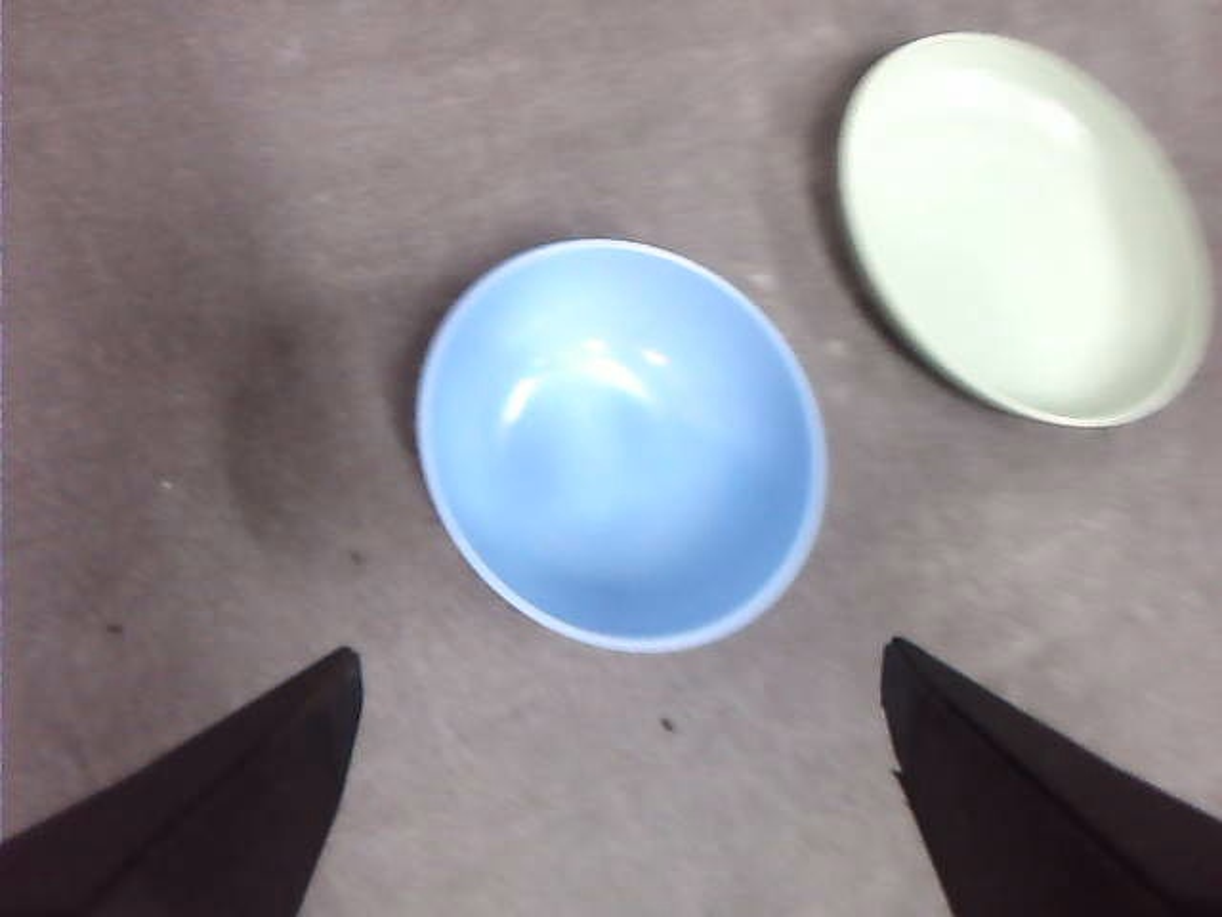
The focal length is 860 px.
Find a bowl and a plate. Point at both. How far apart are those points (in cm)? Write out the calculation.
Bowl: pixel (623, 444), depth: about 32.8 cm
Plate: pixel (1026, 226), depth: about 42.9 cm
Offset in the image plane: about 22.6 cm
Depth offset = 42.9 - 32.8 = 10.1 cm
Total distance = sqrt(offset in the image plane^2 + depth offset^2) = sqrt(22.6^2 + 10.1^2) = 24.8 cm
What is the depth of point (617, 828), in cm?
29.9
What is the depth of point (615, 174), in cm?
36.8
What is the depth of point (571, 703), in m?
0.31
